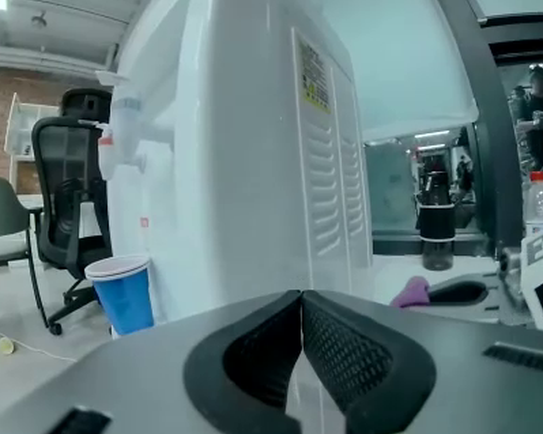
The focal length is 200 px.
quick check: pixel (287, 362) or pixel (410, 85) closer to cam? Answer: Pixel (287, 362)
From where this photo was taken, how far away is pixel (290, 26) (centimeters)? Answer: Approx. 13 centimetres
Please verify whether the lens is less than 80 centimetres from pixel (399, 138). Write 1 for yes and 0 for no. Answer: 1
Depth of pixel (453, 53) from the viewer (centimeters)? Answer: Approx. 38 centimetres
What distance is there between pixel (290, 26) and pixel (410, 85) (centimeters)? Answer: Approx. 64 centimetres
Identify the one closer to the camera: pixel (486, 214) or pixel (338, 72). Answer: Pixel (338, 72)
